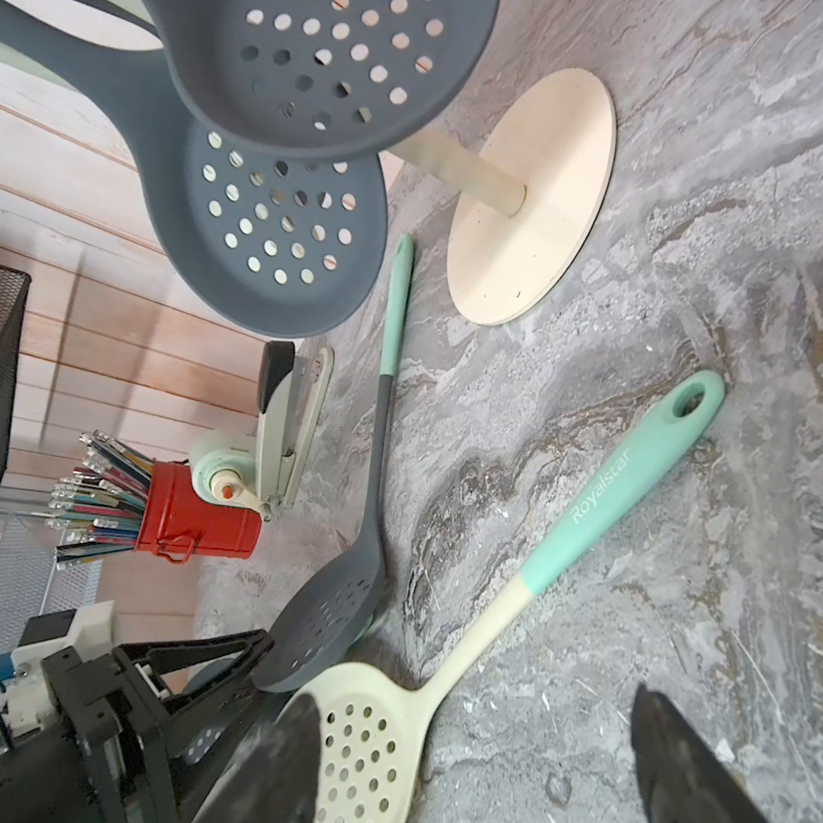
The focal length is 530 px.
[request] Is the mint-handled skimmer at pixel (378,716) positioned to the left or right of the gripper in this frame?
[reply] Left.
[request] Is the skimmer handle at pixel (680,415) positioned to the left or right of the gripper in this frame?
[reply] Right.
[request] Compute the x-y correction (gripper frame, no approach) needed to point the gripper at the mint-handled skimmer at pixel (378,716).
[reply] Left: 0.061 m; down: 0.189 m.
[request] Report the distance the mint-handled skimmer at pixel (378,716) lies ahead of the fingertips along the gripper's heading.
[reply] 0.139 m.
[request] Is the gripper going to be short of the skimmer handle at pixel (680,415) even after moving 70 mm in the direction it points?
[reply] Yep.
